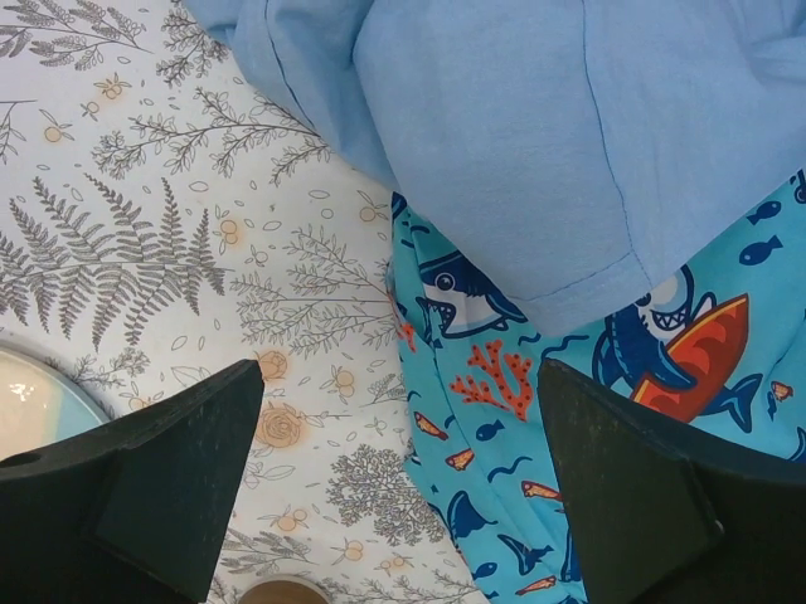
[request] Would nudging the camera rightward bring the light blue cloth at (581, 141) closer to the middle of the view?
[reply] yes
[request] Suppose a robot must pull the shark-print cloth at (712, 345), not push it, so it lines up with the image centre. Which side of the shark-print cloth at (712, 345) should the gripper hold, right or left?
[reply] left
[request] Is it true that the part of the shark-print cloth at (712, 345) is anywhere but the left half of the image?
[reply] yes
